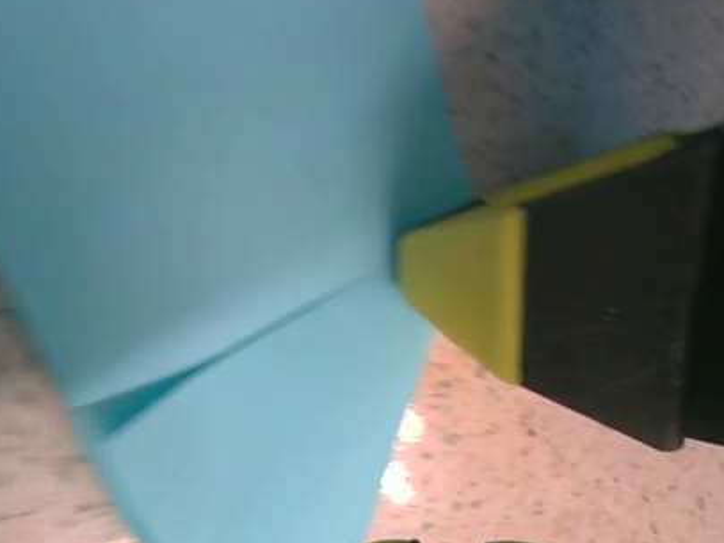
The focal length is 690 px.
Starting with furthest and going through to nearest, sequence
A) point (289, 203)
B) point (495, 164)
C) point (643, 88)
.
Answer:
point (643, 88), point (495, 164), point (289, 203)

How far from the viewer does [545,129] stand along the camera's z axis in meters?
0.182

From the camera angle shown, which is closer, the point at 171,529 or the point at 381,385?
the point at 171,529

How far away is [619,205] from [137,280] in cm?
9.0

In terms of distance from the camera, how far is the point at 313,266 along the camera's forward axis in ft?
0.501

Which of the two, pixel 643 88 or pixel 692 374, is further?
pixel 643 88

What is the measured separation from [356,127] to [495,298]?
5.1 centimetres

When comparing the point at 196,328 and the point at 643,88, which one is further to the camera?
the point at 643,88

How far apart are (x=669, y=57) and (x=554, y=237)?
0.115 meters

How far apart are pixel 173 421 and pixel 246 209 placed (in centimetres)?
4.5

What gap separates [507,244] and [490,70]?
0.207 ft

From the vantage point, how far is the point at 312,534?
157 millimetres

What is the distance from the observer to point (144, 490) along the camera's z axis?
0.138 meters

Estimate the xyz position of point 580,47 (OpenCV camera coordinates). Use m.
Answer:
(0.059, -0.061, 0.186)

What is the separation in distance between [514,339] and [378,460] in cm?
5.3

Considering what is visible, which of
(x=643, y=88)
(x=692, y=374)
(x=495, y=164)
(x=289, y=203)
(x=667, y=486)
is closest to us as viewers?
(x=692, y=374)

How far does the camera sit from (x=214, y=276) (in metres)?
0.142

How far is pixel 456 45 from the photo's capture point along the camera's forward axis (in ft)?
0.545

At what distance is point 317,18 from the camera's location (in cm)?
14.9

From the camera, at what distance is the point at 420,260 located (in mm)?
151

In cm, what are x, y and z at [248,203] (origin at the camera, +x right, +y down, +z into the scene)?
(-2.3, -1.3, 14.5)

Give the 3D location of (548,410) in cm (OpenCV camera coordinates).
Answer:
(5.3, 4.0, 19.1)

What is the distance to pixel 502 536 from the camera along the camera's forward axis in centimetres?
18.6
